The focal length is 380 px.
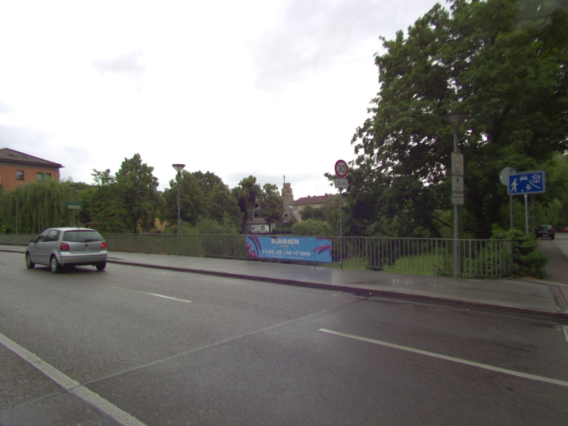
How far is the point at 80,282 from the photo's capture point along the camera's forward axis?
10.6 metres

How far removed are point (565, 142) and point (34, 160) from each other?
6709 cm

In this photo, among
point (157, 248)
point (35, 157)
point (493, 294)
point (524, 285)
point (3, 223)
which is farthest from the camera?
point (35, 157)

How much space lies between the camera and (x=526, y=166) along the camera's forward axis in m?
14.4

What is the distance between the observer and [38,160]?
196 feet

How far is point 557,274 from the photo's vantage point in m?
11.0

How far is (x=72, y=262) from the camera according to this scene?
10951mm

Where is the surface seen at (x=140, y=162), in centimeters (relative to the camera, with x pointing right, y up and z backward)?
(-2329, 806, -6089)

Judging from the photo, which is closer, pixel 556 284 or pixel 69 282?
pixel 556 284

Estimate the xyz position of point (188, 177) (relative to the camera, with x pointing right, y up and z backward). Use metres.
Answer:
(-17.62, 6.25, -69.26)

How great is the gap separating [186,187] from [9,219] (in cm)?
2912

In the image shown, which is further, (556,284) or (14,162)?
(14,162)

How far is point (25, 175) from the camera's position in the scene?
2232 inches

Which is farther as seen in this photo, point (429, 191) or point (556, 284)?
point (429, 191)

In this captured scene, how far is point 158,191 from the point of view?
62.9m

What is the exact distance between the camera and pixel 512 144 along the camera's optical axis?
1746cm

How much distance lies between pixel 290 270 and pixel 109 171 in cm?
4967

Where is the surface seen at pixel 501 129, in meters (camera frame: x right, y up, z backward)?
(11.77, 4.39, -20.92)

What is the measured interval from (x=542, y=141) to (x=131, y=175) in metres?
54.6

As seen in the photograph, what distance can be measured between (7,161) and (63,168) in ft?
25.4

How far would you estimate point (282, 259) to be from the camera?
13.8m

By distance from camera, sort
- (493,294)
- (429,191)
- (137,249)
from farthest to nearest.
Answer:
(137,249)
(429,191)
(493,294)

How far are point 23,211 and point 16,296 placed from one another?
43.4 metres
